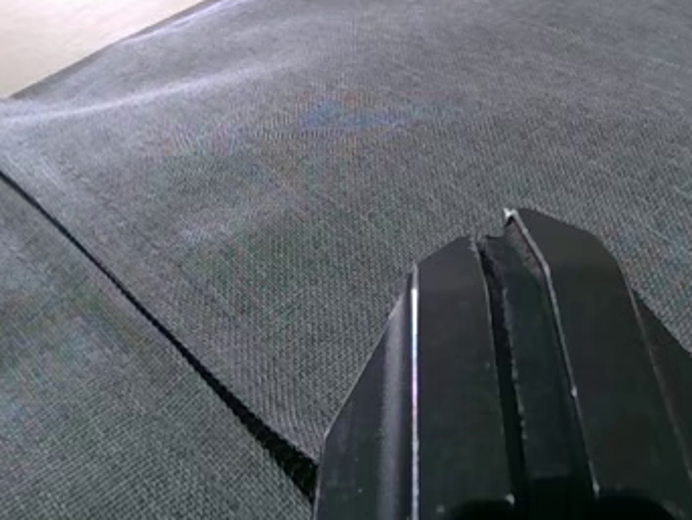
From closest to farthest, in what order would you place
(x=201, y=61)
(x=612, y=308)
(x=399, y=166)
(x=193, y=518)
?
(x=612, y=308), (x=193, y=518), (x=399, y=166), (x=201, y=61)

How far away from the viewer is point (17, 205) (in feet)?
0.538

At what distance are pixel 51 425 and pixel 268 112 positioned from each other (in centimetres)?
7.3

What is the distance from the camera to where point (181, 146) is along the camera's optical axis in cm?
15.9

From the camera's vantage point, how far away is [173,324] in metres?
0.124

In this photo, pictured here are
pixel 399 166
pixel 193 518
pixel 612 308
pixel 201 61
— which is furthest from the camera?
pixel 201 61

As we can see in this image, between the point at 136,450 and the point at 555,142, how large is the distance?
0.083 meters

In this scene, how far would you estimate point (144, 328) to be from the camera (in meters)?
0.126

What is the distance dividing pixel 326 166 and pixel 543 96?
0.045 metres

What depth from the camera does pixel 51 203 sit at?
15.7 centimetres

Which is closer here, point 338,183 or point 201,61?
point 338,183

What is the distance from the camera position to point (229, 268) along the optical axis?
0.129m

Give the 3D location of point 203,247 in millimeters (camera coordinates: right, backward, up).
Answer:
(-23, -135, 2)

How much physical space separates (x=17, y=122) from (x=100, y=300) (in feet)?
0.277

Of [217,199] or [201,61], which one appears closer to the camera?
[217,199]

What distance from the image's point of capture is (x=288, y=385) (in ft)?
0.353

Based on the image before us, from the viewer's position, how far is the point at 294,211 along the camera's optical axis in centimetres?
13.5

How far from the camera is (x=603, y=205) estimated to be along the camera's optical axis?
124mm

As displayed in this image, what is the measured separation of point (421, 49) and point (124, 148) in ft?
0.217

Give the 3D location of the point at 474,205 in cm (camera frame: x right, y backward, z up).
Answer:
(2.1, -12.6, 0.9)

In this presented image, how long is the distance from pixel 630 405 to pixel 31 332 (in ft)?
0.336

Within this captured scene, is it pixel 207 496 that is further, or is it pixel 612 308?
pixel 207 496

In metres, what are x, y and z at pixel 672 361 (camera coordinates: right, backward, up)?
(0.028, -0.066, -0.009)
